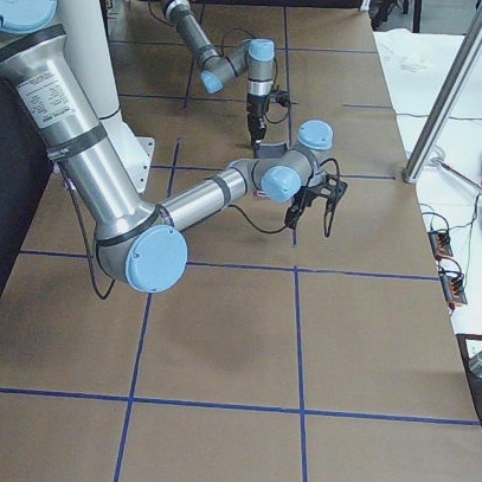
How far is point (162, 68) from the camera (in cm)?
183.8
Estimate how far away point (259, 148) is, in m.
1.510
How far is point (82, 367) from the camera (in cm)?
106.7
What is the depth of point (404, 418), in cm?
99.8
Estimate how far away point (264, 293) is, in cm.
119.1
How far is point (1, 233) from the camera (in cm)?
135.8
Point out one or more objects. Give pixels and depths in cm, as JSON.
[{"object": "reacher grabber stick", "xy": [437, 155], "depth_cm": 166.0}]
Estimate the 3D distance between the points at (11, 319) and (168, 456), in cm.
54.8
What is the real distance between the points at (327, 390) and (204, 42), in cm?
117.5
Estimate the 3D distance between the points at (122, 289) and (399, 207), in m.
0.891
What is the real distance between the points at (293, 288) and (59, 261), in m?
0.665
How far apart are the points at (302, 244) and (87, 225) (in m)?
0.651
